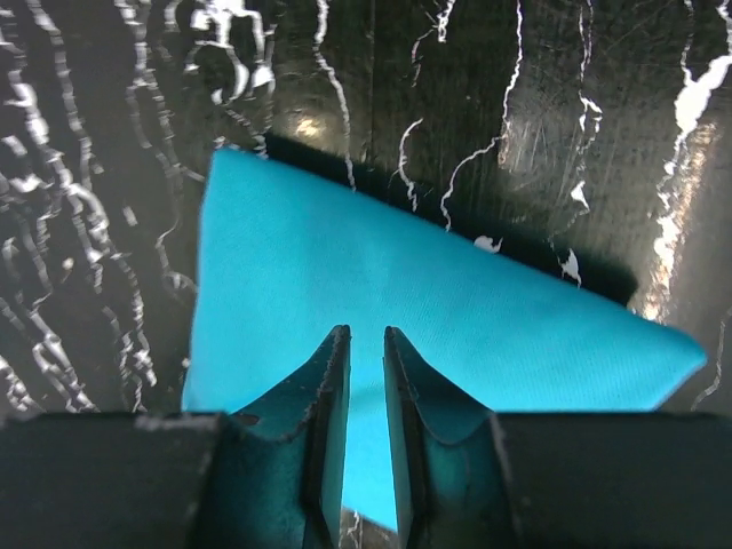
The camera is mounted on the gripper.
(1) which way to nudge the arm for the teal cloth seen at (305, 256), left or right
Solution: Pretty sure it's left.
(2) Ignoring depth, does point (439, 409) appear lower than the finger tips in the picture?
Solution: Yes.
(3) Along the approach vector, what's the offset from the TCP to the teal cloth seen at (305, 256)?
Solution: 0.05 m or so.
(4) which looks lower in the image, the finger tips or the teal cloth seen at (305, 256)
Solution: In the image, the finger tips appear lower than the teal cloth seen at (305, 256).
